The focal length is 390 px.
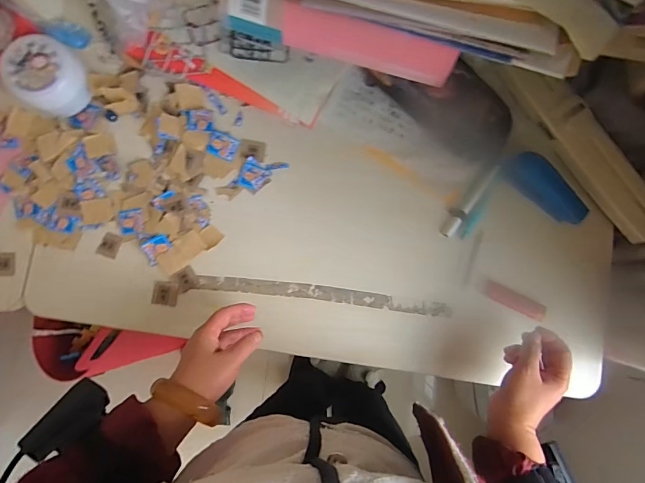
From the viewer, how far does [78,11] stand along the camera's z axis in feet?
2.056

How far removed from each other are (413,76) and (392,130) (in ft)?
0.387

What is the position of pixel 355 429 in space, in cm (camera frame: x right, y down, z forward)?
(3.8, 20.8, 41.9)

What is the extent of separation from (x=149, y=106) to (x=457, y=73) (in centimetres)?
42.9

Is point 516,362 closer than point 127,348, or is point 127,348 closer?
point 516,362

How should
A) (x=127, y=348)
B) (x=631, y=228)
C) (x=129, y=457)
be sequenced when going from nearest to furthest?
(x=129, y=457), (x=631, y=228), (x=127, y=348)

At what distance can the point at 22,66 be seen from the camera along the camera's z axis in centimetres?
53.8

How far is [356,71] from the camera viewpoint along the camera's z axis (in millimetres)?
584

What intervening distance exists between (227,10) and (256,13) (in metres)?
0.032

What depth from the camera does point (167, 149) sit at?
0.576 m

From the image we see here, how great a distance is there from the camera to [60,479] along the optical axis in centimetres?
31.4

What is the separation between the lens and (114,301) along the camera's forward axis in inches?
21.76

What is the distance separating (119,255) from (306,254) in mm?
254

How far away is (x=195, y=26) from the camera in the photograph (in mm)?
569

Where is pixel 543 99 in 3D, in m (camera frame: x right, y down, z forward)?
(0.306, -0.195, 0.530)

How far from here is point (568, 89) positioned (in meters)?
0.515

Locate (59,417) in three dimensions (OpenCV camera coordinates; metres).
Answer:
(-0.227, 0.154, 0.353)

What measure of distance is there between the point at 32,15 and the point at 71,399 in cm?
51.6

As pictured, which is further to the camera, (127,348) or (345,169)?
(127,348)

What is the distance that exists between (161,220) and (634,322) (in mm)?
651

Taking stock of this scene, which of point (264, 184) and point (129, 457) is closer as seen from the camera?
point (129, 457)

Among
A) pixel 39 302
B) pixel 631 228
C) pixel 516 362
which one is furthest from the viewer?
pixel 39 302

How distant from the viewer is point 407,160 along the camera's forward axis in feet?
1.833
